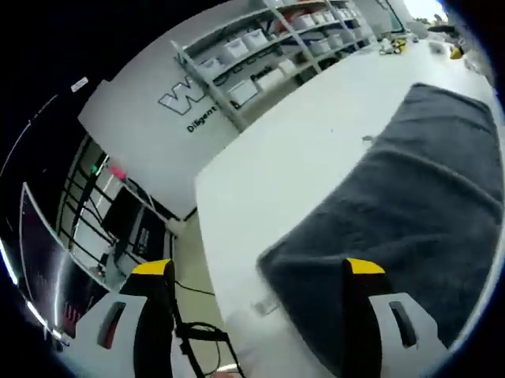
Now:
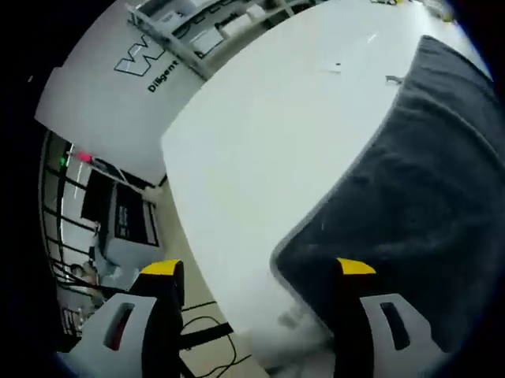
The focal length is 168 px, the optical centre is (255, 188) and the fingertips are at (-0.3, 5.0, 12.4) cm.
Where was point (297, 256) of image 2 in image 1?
[275, 261]
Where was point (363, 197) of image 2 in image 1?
[321, 225]
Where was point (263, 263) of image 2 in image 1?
[250, 262]
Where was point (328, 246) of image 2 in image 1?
[295, 256]
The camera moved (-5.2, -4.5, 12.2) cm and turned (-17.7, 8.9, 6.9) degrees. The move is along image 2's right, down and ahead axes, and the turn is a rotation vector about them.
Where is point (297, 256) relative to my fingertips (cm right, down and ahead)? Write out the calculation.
Same point in image 1: (275, 261)
Lens distortion: small
Corrected for the turn = (275, 261) rotated by (17.7, -8.9, -6.9) degrees = (253, 204)
Shift in y = 204 − 256 = -52 px
Pixels from centre = 204 − 188 = 16 px
Depth = (focal length × move down − pixels from centre × move ahead) / shift = (168 × (-4.5) − 16 × 12.2) / (-52) = (-756 − 195.2) / (-52) = -951.2 / (-52) = 18.3 cm
Right of the camera ≈ 5.0 cm
Down from the camera ≈ 8.1 cm
Offset = (right, down, depth) − fingertips = (5.0, 8.1, 18.3) − (-0.3, 5.0, 12.4) = (5.3, 3.1, 5.9) cm
Would closing now pinch that exact spot? no
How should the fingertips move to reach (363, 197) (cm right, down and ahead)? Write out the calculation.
Same point in image 1: (321, 225)
Lens distortion: too large to triangulate
Estimated depth ≈ 15.6 cm
Right of the camera ≈ 11.9 cm
Down from the camera ≈ 1.0 cm
Offset = (right, down, depth) − fingertips = (11.9, 1.0, 15.6) − (-0.3, 5.0, 12.4) = (12.2, -4.0, 3.2) cm
Would closing now pinch that exact spot? no
